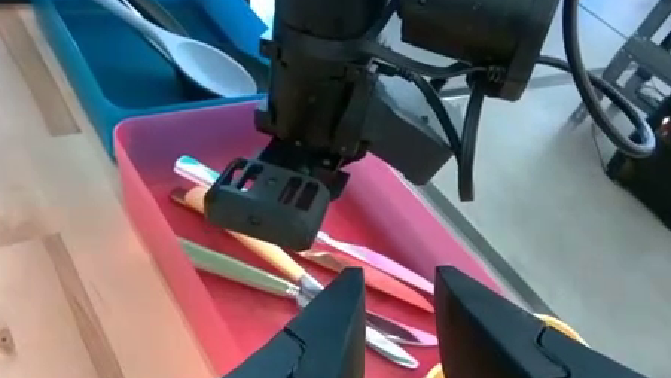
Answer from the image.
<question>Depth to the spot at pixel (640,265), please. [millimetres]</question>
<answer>Around 2032 mm.</answer>
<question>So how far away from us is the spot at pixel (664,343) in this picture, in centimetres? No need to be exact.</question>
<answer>Around 174 cm.</answer>
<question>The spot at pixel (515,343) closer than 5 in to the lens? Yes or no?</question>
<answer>Yes.</answer>
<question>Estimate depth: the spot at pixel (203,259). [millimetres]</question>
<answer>Around 348 mm.</answer>
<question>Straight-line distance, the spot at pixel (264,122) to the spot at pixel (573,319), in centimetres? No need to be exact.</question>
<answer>Around 175 cm.</answer>
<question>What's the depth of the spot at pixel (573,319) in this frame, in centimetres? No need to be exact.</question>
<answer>Around 169 cm.</answer>
